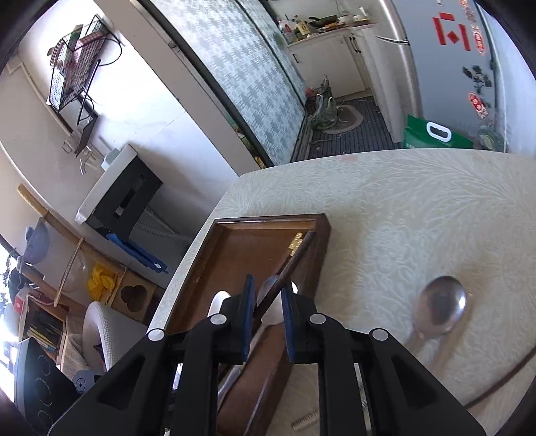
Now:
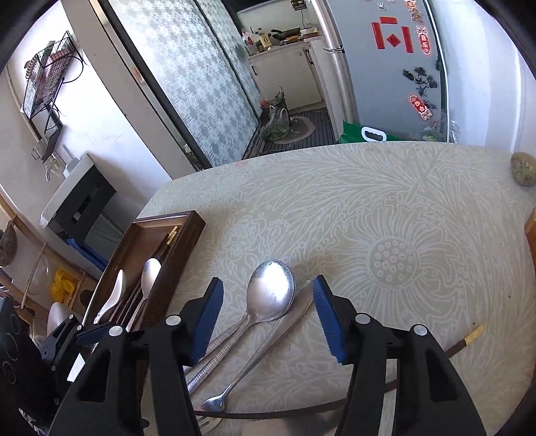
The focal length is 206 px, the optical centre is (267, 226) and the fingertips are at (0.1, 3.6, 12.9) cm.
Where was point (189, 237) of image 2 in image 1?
[319, 246]
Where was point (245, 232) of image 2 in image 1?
[389, 242]
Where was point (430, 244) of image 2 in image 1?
[534, 256]
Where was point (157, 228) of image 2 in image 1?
[257, 231]
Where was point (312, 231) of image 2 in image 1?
[457, 242]
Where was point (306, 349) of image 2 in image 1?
[465, 356]
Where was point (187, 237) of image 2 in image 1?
[317, 246]
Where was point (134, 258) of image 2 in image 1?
[228, 266]
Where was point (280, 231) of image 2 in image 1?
[428, 241]
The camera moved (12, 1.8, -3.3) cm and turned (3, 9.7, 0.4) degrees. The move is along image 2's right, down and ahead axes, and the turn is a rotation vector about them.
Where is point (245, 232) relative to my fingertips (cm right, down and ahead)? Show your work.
Match in image 1: (389, 242)
Lens distortion: too large to triangulate
Depth by eye ~ 23.7 cm
Right of the camera = (x - centre x) * depth / focal length = (245 - 267) * 23.7 / 206 = -2.5 cm
Down from the camera = (y - centre y) * depth / focal length = (232 - 226) * 23.7 / 206 = 0.7 cm
From the fingertips = (right, down, depth) - fingertips = (-2.5, 0.7, 23.7) - (0.1, 3.6, 12.9) = (-2.6, -2.9, 10.8) cm
Between the fingers? no
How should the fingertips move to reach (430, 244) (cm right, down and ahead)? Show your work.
Match in image 1: (534, 256)
Lens distortion: too large to triangulate
Depth by eye ~ 14.0 cm
Right of the camera ~ 14.5 cm
Down from the camera ~ 1.6 cm
From the fingertips = (right, down, depth) - fingertips = (14.5, 1.6, 14.0) - (0.1, 3.6, 12.9) = (14.4, -2.0, 1.1) cm
Between the fingers? no
